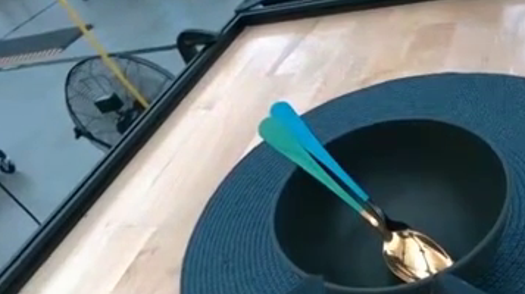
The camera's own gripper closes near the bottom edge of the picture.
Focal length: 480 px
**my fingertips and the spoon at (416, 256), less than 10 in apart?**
Yep

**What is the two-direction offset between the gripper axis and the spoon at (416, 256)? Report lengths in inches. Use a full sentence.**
The sideways and vertical offset from the gripper's axis to the spoon at (416, 256) is 1.8 in right and 3.1 in down.

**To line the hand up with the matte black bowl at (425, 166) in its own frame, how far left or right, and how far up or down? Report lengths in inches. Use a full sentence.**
To center the matte black bowl at (425, 166) on the tool axis, the gripper moves 2.2 in right and 1.3 in down.

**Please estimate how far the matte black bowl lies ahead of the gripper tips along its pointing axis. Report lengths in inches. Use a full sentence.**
Only counting the approach direction, the matte black bowl is forward of the fingertip plane by 9.2 in.

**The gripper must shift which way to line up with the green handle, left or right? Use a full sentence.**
Relative to the end effector, the green handle falls on the left.

